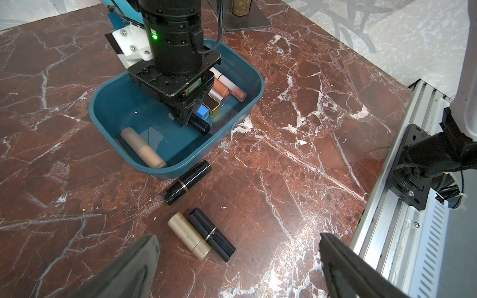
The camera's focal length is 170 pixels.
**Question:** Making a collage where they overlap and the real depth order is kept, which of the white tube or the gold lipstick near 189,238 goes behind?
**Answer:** The white tube.

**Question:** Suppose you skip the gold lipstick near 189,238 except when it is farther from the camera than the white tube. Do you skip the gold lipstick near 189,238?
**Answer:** Yes.

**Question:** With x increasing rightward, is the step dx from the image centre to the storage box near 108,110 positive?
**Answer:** No.

